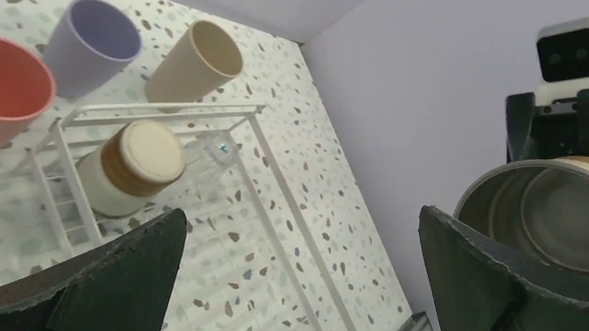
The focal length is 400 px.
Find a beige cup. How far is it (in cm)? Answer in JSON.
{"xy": [198, 71], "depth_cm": 49.5}
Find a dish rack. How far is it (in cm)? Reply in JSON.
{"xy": [242, 326], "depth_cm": 51.0}
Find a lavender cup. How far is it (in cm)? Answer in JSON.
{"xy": [80, 59], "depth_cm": 39.8}
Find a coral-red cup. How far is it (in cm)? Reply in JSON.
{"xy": [24, 83], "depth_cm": 34.7}
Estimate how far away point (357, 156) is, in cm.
98.2
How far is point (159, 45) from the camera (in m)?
0.62
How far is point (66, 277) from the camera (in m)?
0.08
